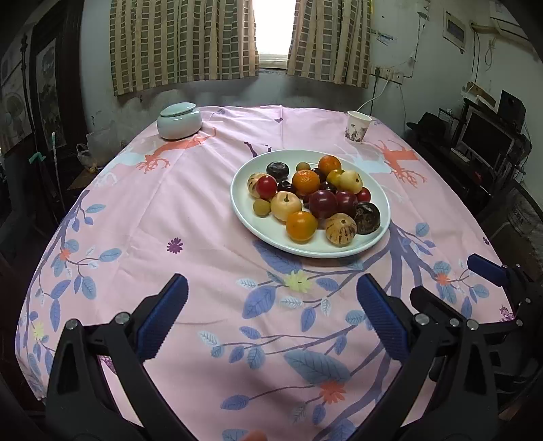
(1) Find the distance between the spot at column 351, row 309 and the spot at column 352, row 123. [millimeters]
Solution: Roughly 474 mm.
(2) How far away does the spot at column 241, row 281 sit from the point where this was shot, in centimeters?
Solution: 23.4 cm from the camera.
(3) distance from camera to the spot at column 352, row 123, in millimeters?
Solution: Approximately 496 mm.
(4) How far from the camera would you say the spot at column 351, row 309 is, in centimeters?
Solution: Depth: 21.1 cm.
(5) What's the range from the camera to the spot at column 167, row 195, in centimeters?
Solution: It's roughly 34.0 cm from the lens.
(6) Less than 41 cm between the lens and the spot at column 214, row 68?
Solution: No
